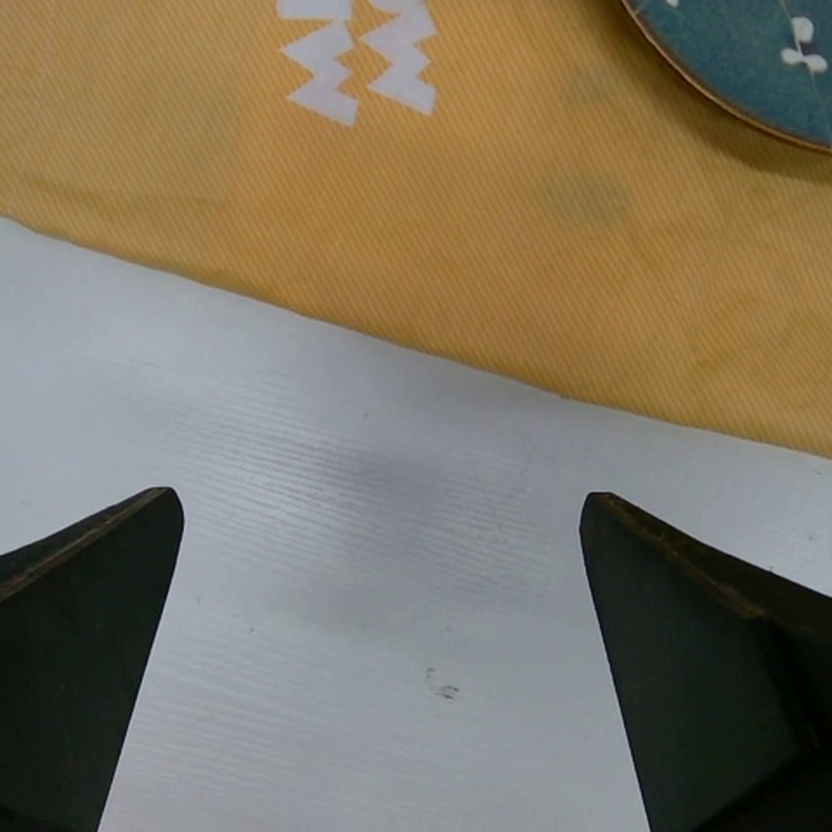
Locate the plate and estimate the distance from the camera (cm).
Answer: [829, 70], 22cm
